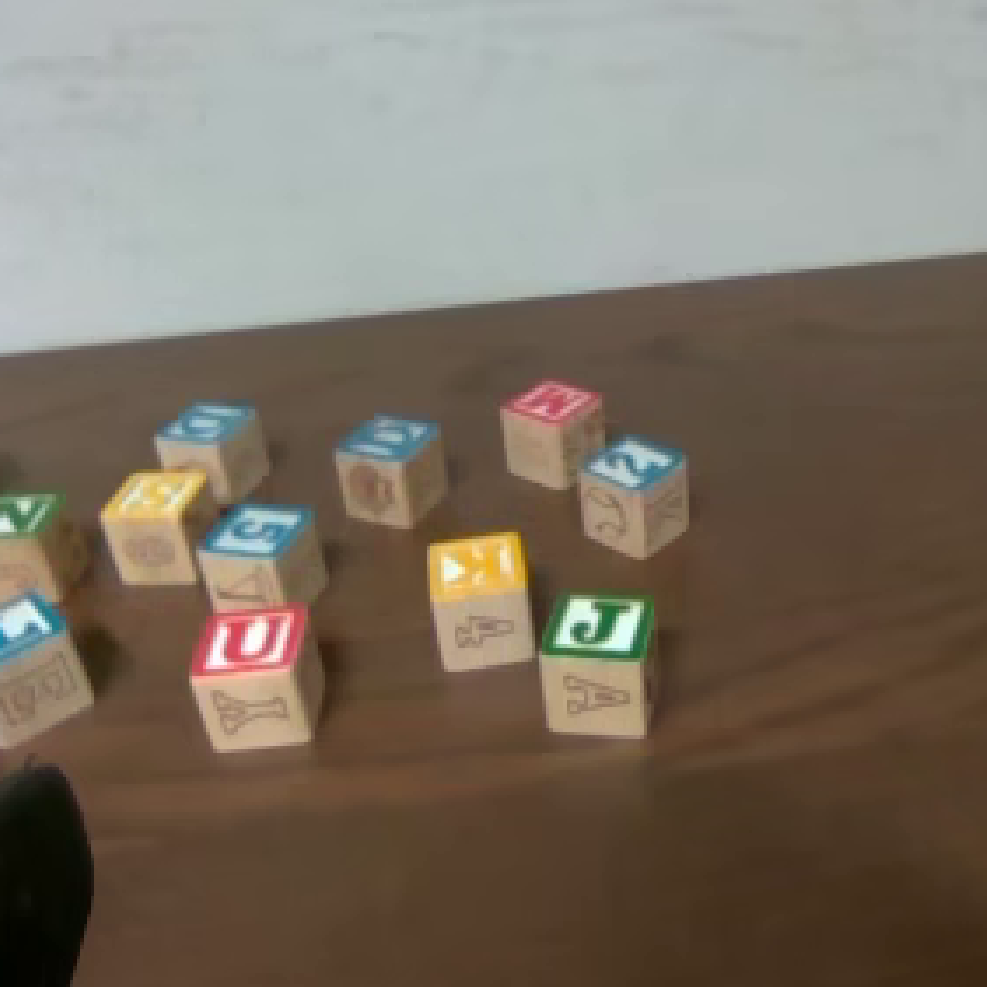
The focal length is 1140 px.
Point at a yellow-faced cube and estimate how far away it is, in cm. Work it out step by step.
Pixel: (159, 512)
Edges: (159, 474), (159, 582)
Apparent size = 582 - 474 = 108 px
True size: about 3.9 cm
Depth = focal length * true size / apparent size = 1140 * 3.9 / 108 = 41.2 cm
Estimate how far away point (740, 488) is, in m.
0.445
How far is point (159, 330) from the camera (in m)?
0.599
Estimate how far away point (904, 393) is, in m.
0.503
